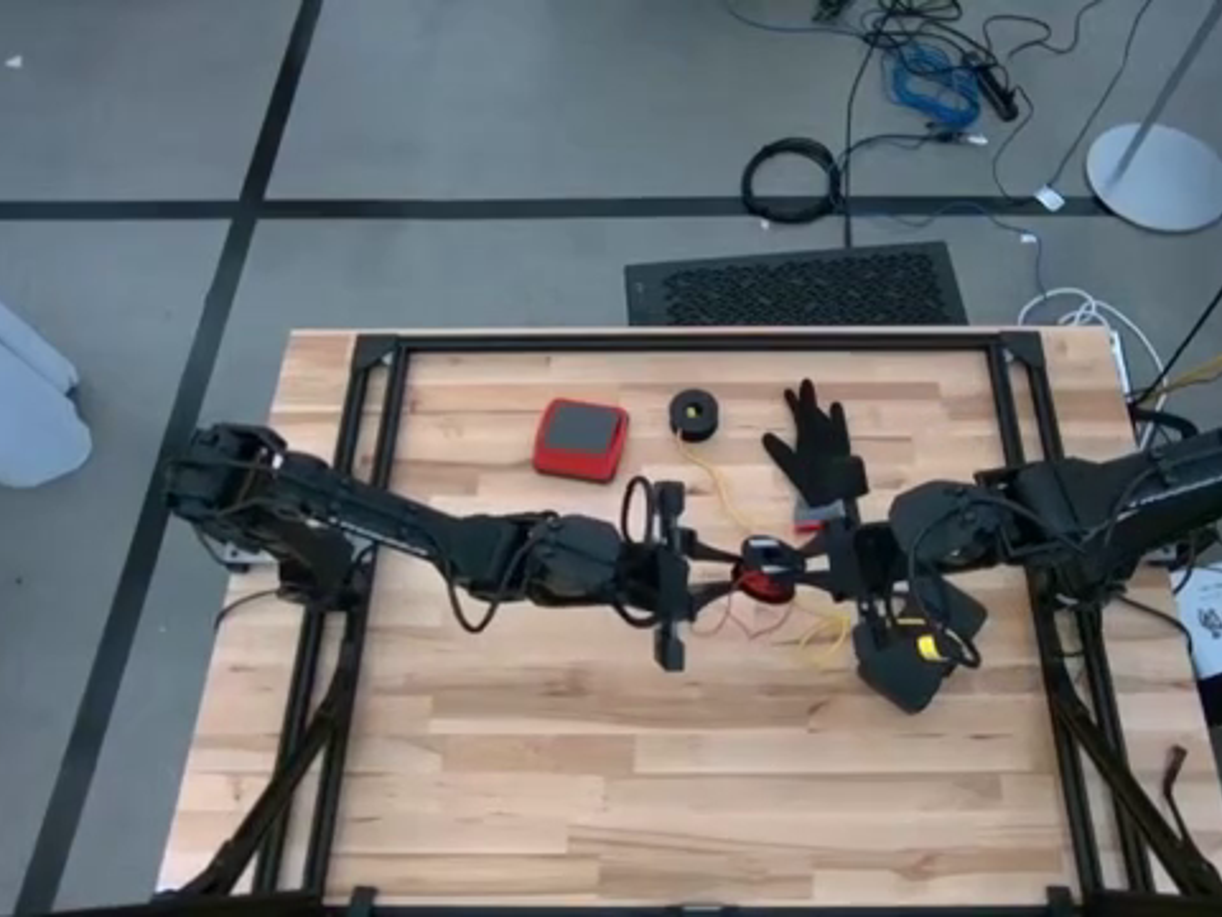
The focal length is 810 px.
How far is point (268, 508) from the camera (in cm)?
66.5
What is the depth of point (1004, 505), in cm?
65.5
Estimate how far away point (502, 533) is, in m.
0.75
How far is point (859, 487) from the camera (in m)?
0.75
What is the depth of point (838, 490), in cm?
72.9
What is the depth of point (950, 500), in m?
0.62
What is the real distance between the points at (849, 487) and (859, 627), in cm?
12.4
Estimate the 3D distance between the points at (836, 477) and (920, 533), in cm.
12.3
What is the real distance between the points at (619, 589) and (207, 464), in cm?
36.7
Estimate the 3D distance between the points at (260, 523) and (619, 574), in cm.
31.1
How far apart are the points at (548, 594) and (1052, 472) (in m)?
0.45
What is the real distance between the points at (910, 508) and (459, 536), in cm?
39.3
